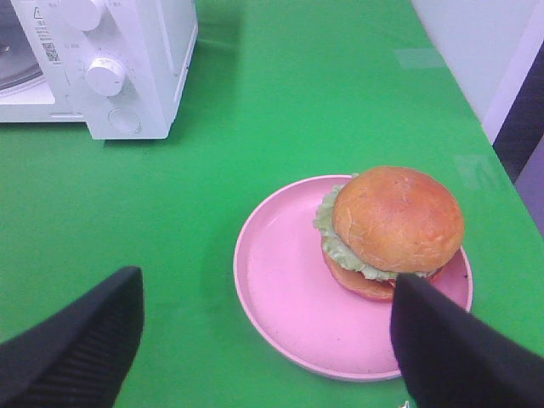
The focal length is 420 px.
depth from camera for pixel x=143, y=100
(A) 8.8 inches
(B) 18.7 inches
B
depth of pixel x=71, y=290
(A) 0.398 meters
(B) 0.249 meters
A
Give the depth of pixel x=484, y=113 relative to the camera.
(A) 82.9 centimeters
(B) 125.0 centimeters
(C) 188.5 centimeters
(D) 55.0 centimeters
D
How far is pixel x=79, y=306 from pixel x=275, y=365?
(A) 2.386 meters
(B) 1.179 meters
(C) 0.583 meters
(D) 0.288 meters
D
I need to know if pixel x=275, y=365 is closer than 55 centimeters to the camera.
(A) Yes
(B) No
A
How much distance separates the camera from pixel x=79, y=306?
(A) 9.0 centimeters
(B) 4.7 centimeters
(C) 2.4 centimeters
A
